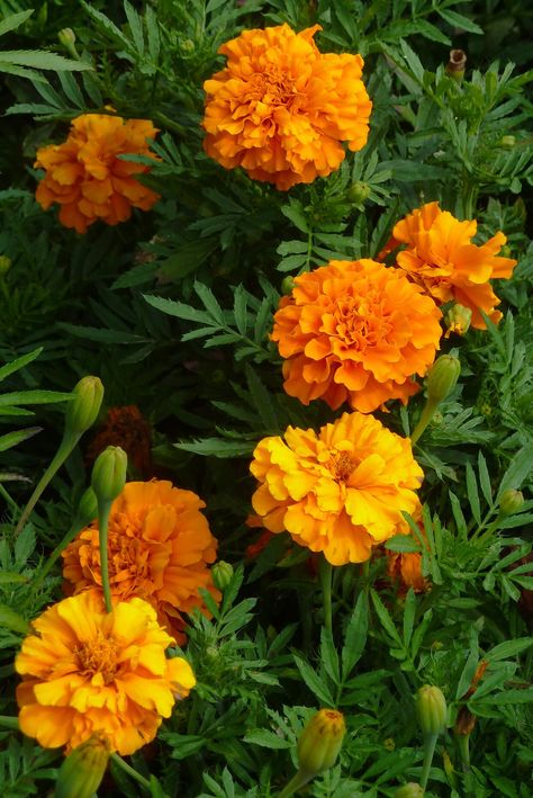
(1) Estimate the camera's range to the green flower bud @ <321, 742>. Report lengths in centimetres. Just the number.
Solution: 46.0
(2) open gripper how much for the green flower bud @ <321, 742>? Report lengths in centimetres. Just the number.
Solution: 1.1
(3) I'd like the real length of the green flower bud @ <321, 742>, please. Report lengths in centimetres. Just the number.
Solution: 1.9
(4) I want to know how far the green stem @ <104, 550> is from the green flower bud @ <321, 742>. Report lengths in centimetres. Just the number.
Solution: 9.6
